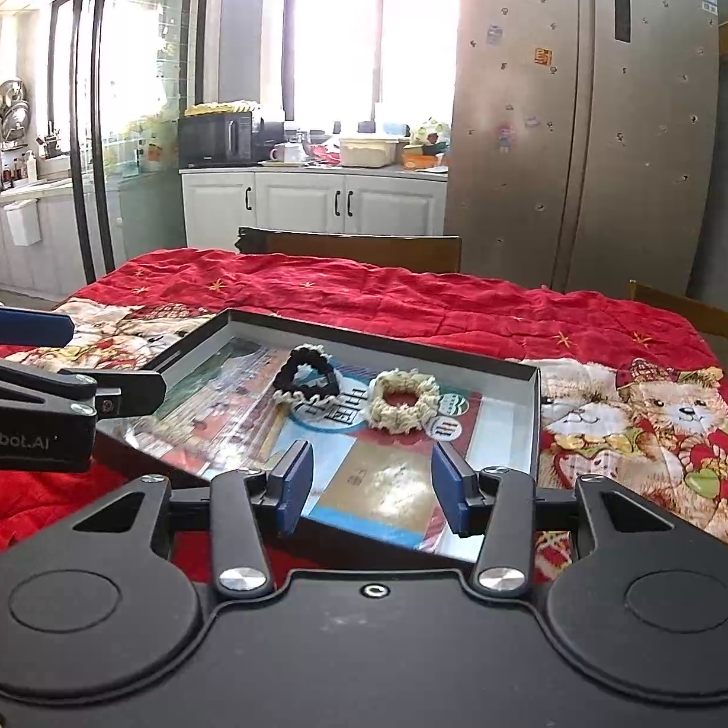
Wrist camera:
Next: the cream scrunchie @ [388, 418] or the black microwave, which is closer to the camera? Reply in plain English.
The cream scrunchie is in front.
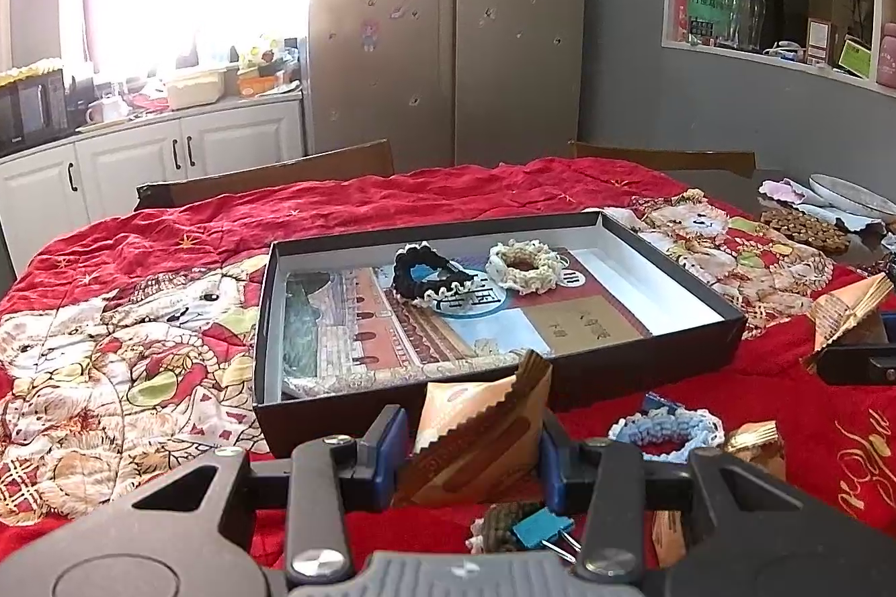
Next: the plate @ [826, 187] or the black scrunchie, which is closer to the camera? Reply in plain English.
The black scrunchie is in front.
